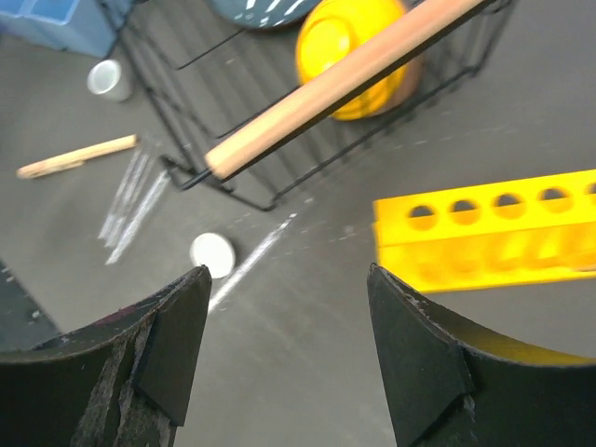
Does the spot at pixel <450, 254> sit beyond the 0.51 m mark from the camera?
No.
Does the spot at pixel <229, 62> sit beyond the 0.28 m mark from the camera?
Yes.
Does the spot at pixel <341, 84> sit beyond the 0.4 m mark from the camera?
No.
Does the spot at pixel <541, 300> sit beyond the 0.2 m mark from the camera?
Yes.
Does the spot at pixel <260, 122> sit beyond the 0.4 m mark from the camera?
No.
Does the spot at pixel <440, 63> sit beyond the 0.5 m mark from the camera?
No.
